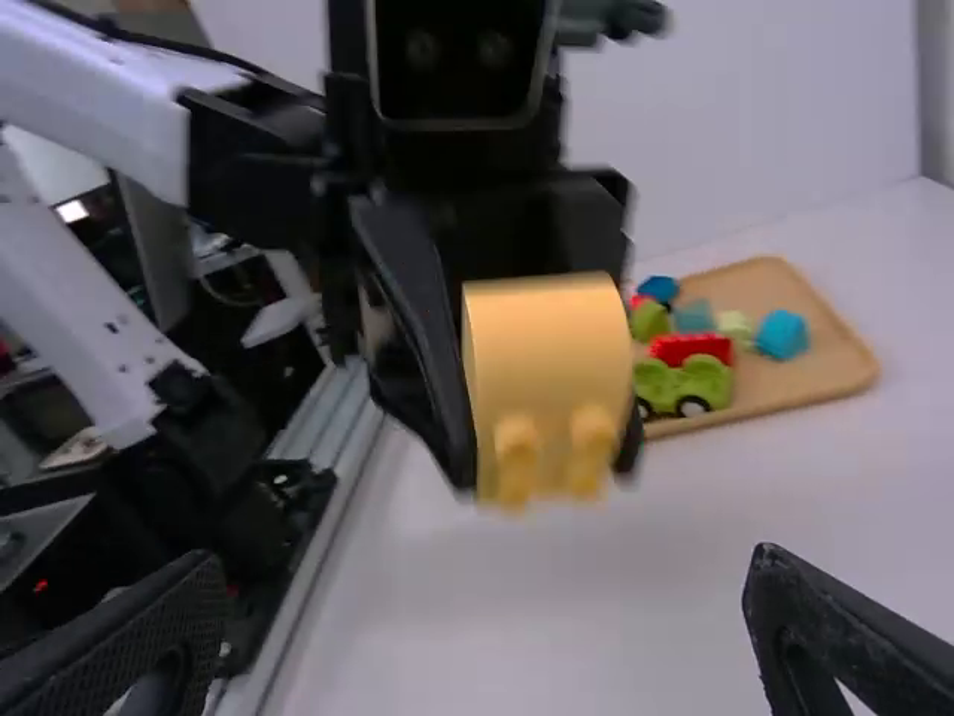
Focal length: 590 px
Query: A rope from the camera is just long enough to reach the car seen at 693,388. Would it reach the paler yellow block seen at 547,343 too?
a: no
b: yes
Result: b
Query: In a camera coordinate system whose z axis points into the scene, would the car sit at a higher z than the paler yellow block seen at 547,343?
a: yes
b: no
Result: a
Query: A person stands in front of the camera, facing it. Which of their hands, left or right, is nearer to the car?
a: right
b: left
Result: b
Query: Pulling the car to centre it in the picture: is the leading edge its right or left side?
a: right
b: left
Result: b
